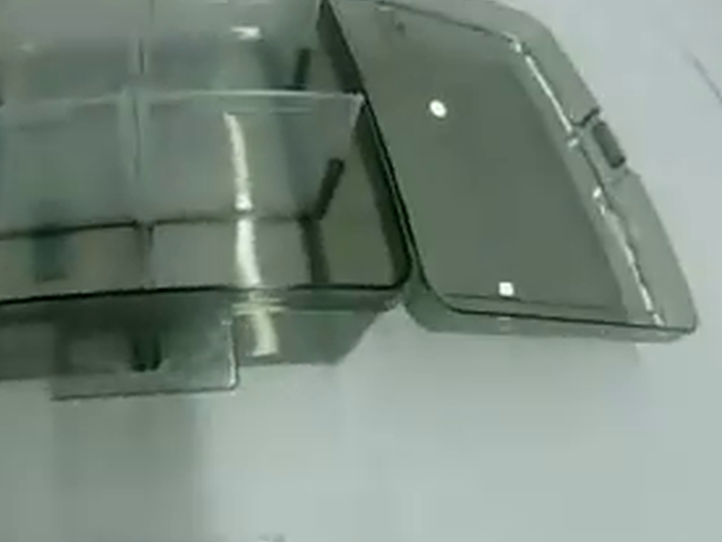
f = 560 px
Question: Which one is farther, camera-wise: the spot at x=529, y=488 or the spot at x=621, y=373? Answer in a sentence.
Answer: Depth comparison of the spot at x=529, y=488 and the spot at x=621, y=373: the farther is the spot at x=621, y=373.

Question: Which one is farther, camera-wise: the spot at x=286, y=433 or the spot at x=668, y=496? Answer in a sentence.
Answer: Depth comparison of the spot at x=286, y=433 and the spot at x=668, y=496: the farther is the spot at x=668, y=496.

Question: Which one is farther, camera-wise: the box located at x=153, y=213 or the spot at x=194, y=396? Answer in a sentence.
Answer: Depth comparison of the box located at x=153, y=213 and the spot at x=194, y=396: the farther is the box located at x=153, y=213.

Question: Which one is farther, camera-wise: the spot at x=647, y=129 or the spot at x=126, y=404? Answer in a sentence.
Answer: Depth comparison of the spot at x=647, y=129 and the spot at x=126, y=404: the farther is the spot at x=647, y=129.

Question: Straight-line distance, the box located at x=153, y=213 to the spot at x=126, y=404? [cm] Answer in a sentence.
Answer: The estimated distance from the spot at x=126, y=404 to the box located at x=153, y=213 is 6.2 centimeters.

